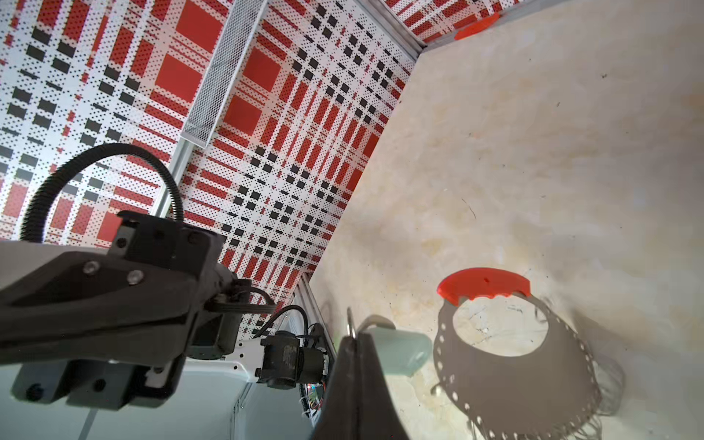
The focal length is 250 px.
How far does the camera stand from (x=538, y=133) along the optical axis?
342 millimetres

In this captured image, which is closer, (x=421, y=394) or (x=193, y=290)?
(x=193, y=290)

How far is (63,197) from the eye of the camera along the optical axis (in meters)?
0.53

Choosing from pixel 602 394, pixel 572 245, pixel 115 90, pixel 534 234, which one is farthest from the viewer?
pixel 115 90

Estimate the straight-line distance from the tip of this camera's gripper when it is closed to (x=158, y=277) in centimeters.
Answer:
11.3

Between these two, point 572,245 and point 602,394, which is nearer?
point 602,394

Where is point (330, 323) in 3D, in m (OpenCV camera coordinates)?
(-0.061, 0.243, 0.591)

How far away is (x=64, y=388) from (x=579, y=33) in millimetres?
605

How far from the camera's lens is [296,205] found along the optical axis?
0.74 m

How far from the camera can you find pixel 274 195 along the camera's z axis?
712 millimetres

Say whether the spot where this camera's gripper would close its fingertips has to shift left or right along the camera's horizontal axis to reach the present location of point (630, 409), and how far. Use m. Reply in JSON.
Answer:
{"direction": "right", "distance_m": 0.225}

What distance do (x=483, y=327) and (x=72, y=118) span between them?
0.83 meters

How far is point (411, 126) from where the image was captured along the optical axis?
603 mm

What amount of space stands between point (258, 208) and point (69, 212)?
0.39 metres

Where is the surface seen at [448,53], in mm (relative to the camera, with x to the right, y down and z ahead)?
(217, -358, 584)

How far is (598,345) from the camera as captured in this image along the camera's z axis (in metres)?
0.23

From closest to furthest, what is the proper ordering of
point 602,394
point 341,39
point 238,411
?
point 602,394, point 341,39, point 238,411

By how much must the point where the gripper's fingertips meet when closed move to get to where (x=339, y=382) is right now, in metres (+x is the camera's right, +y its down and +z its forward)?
(-0.004, -0.006, -0.025)

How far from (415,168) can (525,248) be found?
0.902 feet

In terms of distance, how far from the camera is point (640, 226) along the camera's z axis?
232 millimetres

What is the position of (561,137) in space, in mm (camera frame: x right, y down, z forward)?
(263, -93, 316)

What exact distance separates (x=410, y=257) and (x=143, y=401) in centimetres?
38.6

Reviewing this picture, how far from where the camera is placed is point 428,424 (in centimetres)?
32.7

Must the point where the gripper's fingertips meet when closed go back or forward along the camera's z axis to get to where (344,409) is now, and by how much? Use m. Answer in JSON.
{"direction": "back", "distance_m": 0.033}

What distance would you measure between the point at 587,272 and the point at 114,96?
0.84 meters

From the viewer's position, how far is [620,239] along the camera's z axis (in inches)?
9.43

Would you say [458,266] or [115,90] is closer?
[458,266]
